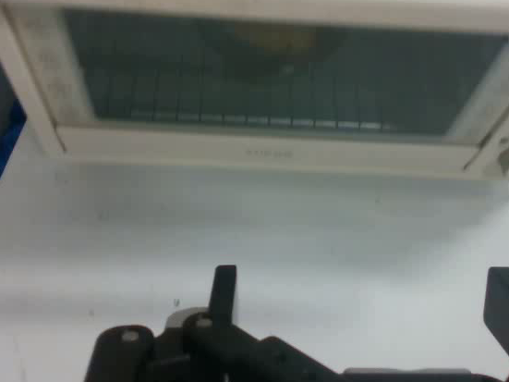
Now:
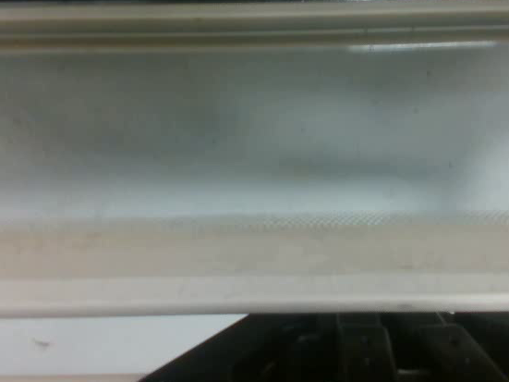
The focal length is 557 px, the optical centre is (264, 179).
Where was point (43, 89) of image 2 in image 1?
[125, 193]
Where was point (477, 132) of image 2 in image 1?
[415, 236]
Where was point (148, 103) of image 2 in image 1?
[195, 205]
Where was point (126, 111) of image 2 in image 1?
[180, 210]
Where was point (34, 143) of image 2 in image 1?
[115, 228]
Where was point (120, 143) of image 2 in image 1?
[175, 231]
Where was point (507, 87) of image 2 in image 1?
[434, 208]
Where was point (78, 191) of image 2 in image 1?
[144, 262]
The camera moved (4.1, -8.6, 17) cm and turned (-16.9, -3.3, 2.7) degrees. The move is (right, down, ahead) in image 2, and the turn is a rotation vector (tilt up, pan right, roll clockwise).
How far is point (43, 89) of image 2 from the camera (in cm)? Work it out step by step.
Match in image 1: (125, 193)
Lens distortion: small
Without the rotation = (125, 193) rotated by (16.9, 3.3, -2.7) degrees = (151, 32)
Parallax in x = 151 − 43 = 108 px
Pixels from centre = 151 − 264 = -113 px
Depth = (focal length × move right − pixels from centre × move ahead) ÷ parallax = (557 × 4.1 − (-113) × 17) ÷ 108 = (2283.7 − (-1921)) ÷ 108 = 4204.7 ÷ 108 = 38.9 cm
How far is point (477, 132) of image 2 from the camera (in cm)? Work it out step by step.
Match in image 1: (415, 236)
Lens distortion: small
Without the rotation = (415, 236) rotated by (16.9, 3.3, -2.7) degrees = (452, 61)
Parallax in y = 61 − 132 = -71 px
Pixels from centre = 61 − 179 = -118 px
Depth = (focal length × move down − pixels from centre × move ahead) ÷ parallax = (557 × (-8.6) − (-118) × 17) ÷ (-71) = (-4790.2 − (-2006)) ÷ (-71) = -2784.2 ÷ (-71) = 39.2 cm
